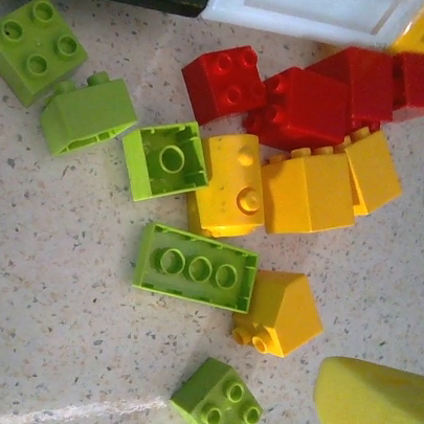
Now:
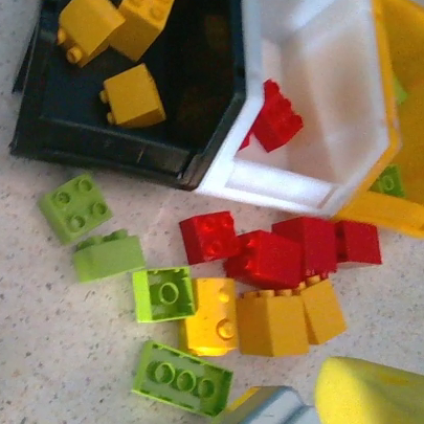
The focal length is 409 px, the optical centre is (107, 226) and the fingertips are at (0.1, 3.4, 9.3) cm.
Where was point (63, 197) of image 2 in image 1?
[11, 30]
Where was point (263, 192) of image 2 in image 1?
[296, 11]
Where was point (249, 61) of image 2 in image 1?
out of view
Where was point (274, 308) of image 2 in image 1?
[311, 171]
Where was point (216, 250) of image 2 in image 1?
[233, 99]
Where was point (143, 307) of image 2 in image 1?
[140, 179]
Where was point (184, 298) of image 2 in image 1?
[193, 165]
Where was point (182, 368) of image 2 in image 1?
[194, 254]
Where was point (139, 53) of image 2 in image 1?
out of view
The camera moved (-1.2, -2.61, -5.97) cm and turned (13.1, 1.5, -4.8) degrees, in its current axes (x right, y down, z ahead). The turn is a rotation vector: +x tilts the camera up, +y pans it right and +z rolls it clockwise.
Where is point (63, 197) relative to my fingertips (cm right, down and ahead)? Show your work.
Match in image 1: (11, 30)
Lens distortion: small
With the camera's turn undone = (11, 30) rotated by (-13.1, -1.5, 4.8) degrees = (19, 127)
Shift in y = 127 - 197 = -70 px
Pixels from centre = 127 - 226 = -99 px
Depth = (focal length * move down - pixels from centre * move ahead) / shift = (409 * (-2.61) - (-99) * (-5.97)) / (-70) = (-1067.49 - 591.03) / (-70) = -1658.52 / (-70) = 23.7 cm
Right of the camera = (x - centre x) * depth / focal length = (63 - 107) * 23.7 / 409 = -2.5 cm
Down from the camera = (y - centre y) * depth / focal length = (197 - 226) * 23.7 / 409 = -1.7 cm
Offset = (right, down, depth) - fingertips = (-2.5, -1.7, 23.7) - (0.1, 3.4, 9.3) = (-2.6, -5.1, 14.4) cm
Would the fingertips close on that exact spot? no
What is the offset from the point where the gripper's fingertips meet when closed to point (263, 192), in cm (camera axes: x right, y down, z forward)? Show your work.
Match in image 1: (296, 11)
Lens distortion: small
With the camera's turn undone = (296, 11) rotated by (-13.1, -1.5, 4.8) degrees = (280, 135)
Shift in y = 135 - 192 = -57 px
Pixels from centre = 135 - 226 = -91 px
Depth = (focal length * move down - pixels from centre * move ahead) / shift = (409 * (-2.61) - (-91) * (-5.97)) / (-57) = (-1067.49 - 543.27) / (-57) = -1610.76 / (-57) = 28.3 cm
Right of the camera = (x - centre x) * depth / focal length = (263 - 107) * 28.3 / 409 = 10.8 cm
Down from the camera = (y - centre y) * depth / focal length = (192 - 226) * 28.3 / 409 = -2.4 cm
Offset = (right, down, depth) - fingertips = (10.8, -2.4, 28.3) - (0.1, 3.4, 9.3) = (10.7, -5.8, 19.0) cm
Would the fingertips close on that exact spot? no
